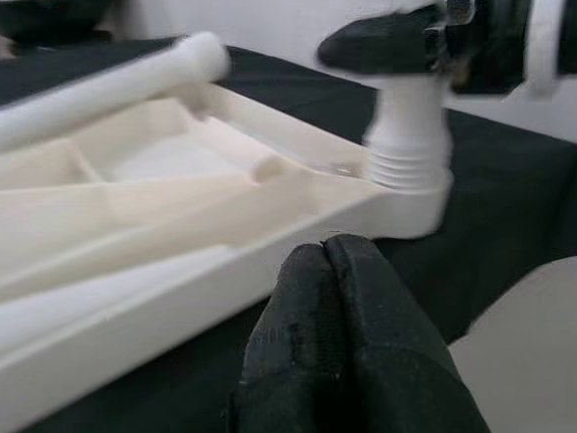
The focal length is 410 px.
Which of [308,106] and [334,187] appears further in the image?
[308,106]

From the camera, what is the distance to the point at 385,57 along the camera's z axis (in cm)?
19.2

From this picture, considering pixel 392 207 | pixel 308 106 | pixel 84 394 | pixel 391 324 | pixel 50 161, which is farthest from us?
pixel 308 106

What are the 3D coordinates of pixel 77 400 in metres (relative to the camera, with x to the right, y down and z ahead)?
(-0.092, 0.080, 0.177)

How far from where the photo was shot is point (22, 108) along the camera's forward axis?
35.2 cm

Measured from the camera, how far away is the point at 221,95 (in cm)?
42.0

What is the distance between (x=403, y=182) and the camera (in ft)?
0.786

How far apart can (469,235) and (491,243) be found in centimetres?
3.6

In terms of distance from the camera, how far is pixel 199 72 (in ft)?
1.417

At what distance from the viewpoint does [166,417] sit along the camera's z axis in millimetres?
178

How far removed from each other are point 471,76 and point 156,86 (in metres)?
0.322

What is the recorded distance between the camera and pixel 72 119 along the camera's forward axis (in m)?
0.372

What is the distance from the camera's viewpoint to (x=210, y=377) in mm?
189

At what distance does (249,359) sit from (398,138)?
0.190 metres

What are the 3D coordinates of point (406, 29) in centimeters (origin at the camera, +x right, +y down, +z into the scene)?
(5.3, -8.5, 18.0)

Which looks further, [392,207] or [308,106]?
[308,106]

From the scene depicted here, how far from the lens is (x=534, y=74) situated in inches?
6.49

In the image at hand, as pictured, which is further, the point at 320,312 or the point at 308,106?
the point at 308,106

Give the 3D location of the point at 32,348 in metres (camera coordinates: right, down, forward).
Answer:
(-0.102, 0.053, 0.163)

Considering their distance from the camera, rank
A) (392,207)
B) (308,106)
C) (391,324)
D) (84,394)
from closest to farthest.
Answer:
(391,324)
(84,394)
(392,207)
(308,106)

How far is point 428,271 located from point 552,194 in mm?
171

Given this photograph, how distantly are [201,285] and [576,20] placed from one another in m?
0.191
